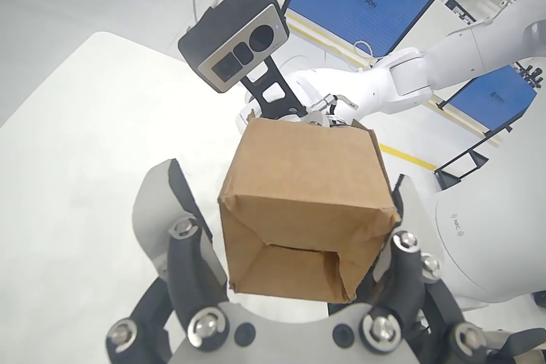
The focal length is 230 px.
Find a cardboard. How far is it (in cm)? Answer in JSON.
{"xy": [308, 211], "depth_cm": 9.6}
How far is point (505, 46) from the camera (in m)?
0.345
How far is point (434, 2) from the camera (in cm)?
258.9
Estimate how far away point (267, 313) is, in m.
0.382
